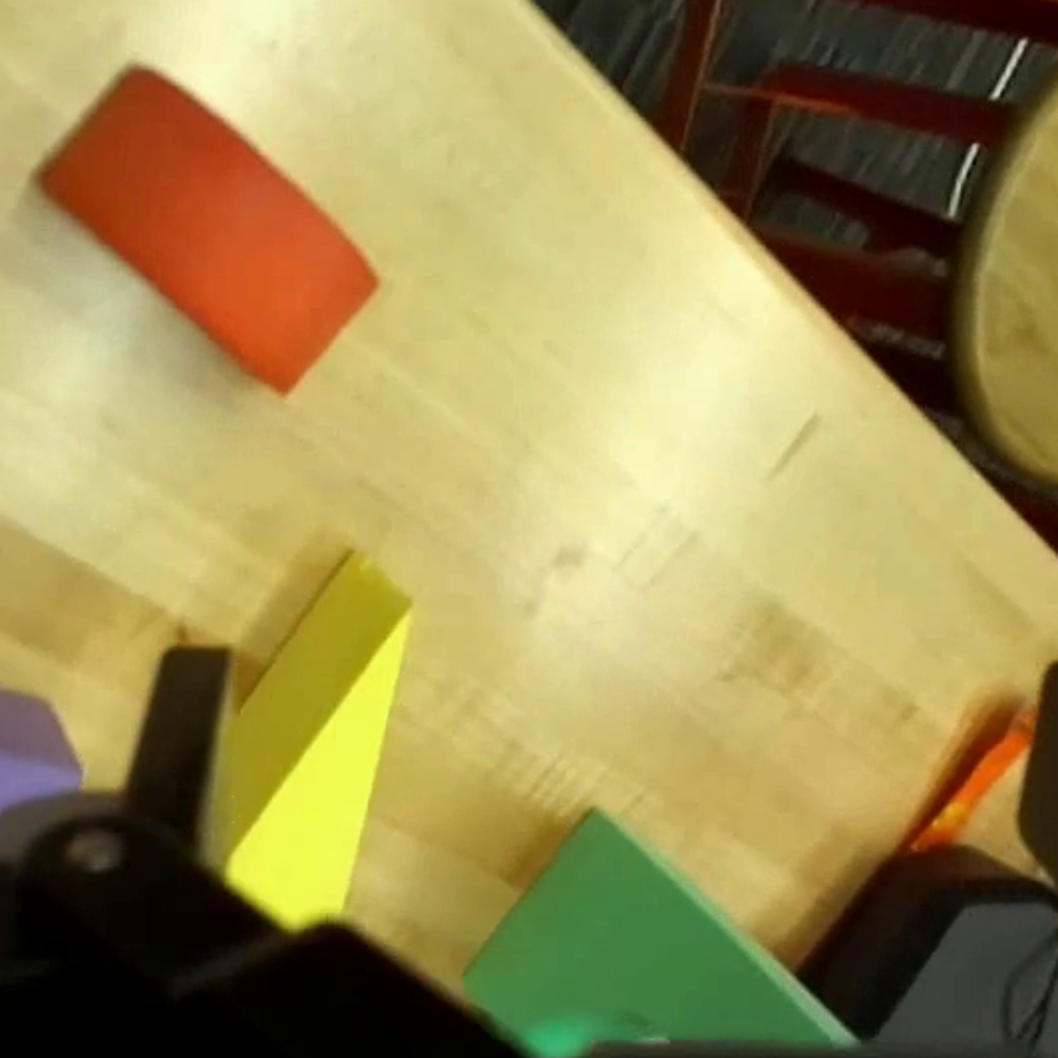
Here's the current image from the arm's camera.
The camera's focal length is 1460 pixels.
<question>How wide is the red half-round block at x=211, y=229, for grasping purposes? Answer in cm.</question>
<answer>3.7 cm.</answer>
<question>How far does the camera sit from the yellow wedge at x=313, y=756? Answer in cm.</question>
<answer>37.2 cm.</answer>
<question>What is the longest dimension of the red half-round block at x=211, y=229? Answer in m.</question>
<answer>0.074 m.</answer>
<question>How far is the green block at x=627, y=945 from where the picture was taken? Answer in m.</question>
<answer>0.465 m.</answer>
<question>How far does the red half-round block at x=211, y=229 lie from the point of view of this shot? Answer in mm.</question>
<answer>318 mm.</answer>
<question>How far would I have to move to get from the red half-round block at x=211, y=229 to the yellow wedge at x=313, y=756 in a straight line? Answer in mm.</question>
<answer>136 mm.</answer>
